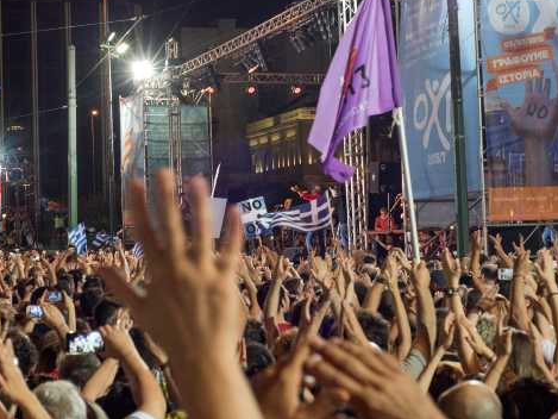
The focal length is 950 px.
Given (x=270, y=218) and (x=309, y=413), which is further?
(x=270, y=218)

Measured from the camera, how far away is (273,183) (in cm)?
5529

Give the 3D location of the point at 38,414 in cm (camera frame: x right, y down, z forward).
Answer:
(-81, 69, 314)

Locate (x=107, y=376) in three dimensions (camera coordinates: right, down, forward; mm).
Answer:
(-807, 789, 4428)

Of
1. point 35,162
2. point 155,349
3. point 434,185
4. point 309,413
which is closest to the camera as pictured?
point 309,413

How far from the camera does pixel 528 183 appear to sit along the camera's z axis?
1963 centimetres

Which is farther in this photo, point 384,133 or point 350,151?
point 384,133

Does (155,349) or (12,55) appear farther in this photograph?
(12,55)

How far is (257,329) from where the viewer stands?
6538mm

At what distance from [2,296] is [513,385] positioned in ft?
17.2

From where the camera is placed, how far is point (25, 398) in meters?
3.06

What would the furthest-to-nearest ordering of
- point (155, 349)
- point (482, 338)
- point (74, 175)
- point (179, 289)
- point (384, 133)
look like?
point (384, 133)
point (74, 175)
point (482, 338)
point (155, 349)
point (179, 289)

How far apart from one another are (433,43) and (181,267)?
18.7 m

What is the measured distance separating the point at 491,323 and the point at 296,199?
3868cm

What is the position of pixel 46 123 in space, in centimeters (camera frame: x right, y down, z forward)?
(-1511, -563, 6094)

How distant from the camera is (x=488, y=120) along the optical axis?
64.3ft

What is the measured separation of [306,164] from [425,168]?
114ft

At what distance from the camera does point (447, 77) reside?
19122mm

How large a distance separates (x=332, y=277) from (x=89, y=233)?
30115 millimetres

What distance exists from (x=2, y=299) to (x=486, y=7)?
14.0m

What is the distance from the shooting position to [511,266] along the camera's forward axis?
9.68 meters

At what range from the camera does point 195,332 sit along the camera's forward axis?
1491 mm

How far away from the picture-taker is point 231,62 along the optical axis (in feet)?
100
